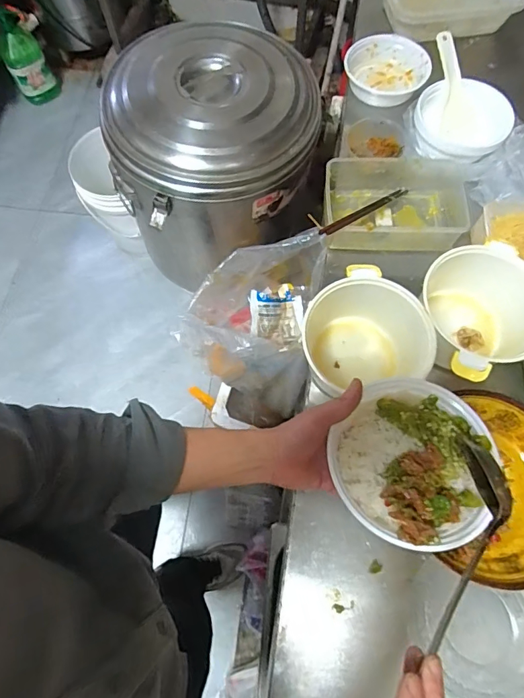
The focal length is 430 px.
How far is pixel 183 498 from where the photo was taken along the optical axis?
4.499 feet

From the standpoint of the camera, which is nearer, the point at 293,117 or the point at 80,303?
the point at 293,117

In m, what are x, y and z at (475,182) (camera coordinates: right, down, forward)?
(0.392, -0.308, 0.791)

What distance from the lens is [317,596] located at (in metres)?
0.603

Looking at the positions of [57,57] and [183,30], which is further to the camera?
[57,57]

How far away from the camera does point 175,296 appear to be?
1512mm

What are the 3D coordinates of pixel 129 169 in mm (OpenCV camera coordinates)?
(-248, -336, 776)

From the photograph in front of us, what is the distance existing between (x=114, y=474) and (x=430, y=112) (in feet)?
2.771

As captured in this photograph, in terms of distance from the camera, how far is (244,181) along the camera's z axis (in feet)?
2.467

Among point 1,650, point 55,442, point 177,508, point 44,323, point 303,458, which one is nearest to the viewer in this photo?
point 1,650

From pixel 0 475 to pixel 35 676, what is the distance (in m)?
0.121

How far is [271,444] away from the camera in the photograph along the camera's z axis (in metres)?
0.461

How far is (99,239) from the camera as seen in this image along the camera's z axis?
1647 millimetres

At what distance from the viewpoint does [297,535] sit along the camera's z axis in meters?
0.630

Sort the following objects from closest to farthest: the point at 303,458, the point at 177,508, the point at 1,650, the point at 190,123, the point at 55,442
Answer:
the point at 1,650
the point at 55,442
the point at 303,458
the point at 190,123
the point at 177,508

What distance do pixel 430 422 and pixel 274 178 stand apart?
1.685ft

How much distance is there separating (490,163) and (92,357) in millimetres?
1284

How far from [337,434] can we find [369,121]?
63.3cm

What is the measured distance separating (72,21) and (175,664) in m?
2.313

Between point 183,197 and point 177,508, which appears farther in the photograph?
point 177,508

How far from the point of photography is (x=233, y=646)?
1215 millimetres

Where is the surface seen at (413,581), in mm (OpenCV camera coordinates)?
(192, 293, 589)

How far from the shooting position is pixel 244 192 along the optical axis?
0.770 meters
